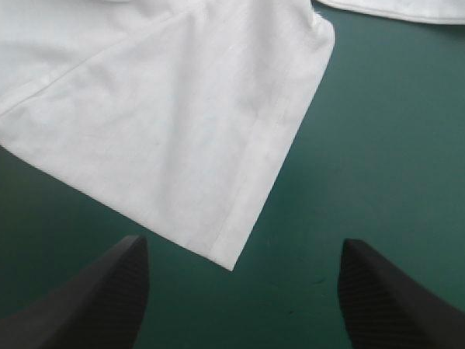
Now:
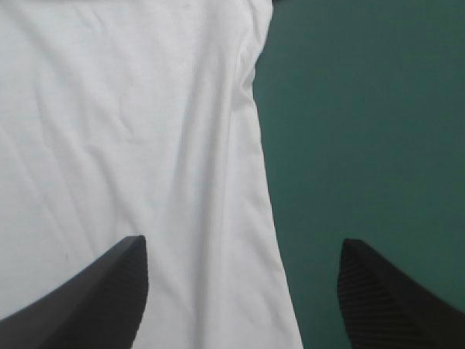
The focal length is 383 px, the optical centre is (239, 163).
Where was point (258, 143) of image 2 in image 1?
out of view
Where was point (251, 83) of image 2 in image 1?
out of view
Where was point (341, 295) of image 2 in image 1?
on the gripper
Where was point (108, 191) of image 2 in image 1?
out of view
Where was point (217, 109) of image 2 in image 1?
out of view
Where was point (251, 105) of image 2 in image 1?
out of view
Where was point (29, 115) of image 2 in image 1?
out of view
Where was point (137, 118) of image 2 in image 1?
out of view
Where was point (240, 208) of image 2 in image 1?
out of view
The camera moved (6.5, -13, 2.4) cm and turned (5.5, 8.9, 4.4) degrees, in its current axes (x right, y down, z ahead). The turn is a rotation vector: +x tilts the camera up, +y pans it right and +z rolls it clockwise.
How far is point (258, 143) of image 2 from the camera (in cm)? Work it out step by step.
In image 1: out of view, so can't triangulate
Depth by eye: about 25.0 cm
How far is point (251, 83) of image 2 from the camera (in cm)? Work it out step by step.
In image 1: out of view, so can't triangulate
Depth by eye: about 25.1 cm
